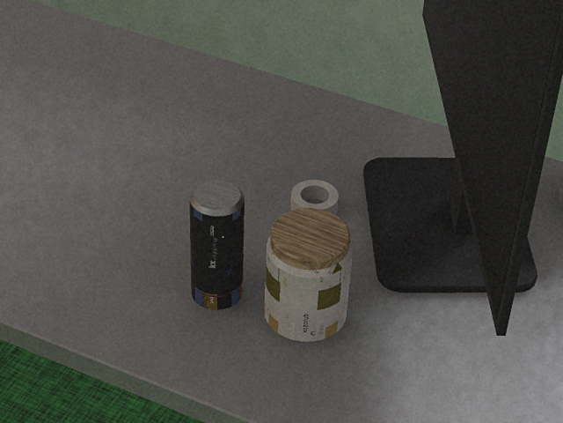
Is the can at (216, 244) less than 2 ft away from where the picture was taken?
No
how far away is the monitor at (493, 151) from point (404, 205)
1 ft
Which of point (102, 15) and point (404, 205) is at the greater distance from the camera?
Point (102, 15)
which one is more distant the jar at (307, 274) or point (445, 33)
Point (445, 33)
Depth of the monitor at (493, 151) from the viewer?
4 ft
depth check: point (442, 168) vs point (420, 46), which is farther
Point (420, 46)
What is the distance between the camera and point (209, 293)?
4 ft
